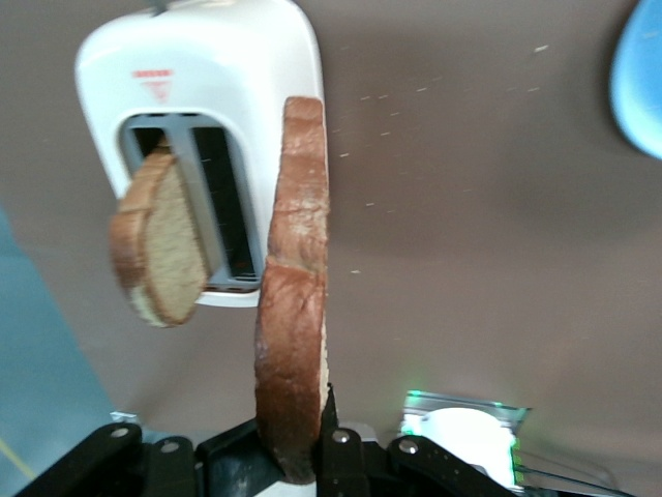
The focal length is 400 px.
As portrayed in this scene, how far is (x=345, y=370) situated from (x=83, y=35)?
1.776ft

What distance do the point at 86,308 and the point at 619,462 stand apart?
938mm

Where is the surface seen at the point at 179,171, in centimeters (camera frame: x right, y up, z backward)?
(-10.8, 5.7, -27.7)

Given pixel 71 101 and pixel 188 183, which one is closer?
pixel 188 183

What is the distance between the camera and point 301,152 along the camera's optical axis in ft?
0.42

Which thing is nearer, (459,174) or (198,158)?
(198,158)

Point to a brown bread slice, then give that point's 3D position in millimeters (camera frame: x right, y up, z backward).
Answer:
(294, 279), at (-10, -6, -98)

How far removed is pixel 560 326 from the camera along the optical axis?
52.7cm

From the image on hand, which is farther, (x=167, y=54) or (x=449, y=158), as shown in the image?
(x=449, y=158)

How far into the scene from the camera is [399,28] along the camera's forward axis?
0.35 m

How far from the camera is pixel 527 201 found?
427mm

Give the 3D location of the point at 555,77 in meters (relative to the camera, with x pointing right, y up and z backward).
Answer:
(0.197, 0.156, -0.352)

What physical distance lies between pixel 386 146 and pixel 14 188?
0.47 meters

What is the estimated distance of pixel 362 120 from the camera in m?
0.40

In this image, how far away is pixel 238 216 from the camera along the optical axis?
0.30 meters

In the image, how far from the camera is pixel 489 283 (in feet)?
1.64

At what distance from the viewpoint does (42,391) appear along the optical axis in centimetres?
82.1

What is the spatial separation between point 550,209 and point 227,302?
348mm
